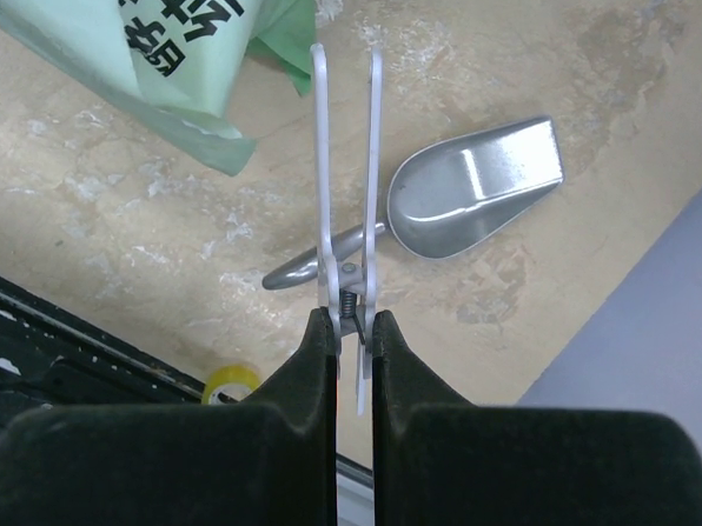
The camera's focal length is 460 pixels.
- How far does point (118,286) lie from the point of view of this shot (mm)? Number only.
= 338
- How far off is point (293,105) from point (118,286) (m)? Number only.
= 0.182
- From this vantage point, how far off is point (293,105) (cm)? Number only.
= 32.3
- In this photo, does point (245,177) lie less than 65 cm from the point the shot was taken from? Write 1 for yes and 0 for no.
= 1
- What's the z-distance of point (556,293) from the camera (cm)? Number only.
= 40.8
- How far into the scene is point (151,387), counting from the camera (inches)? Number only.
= 14.3
